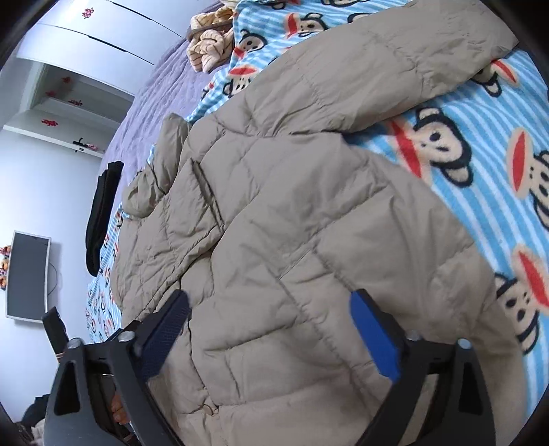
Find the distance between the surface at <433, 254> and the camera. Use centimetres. 10 centimetres
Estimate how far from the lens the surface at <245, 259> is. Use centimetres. 19 centimetres
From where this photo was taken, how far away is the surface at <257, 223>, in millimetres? 184 millimetres
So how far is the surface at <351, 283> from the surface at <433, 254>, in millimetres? 62 millimetres
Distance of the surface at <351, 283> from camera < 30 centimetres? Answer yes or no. yes
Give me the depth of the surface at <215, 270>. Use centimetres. 22 centimetres
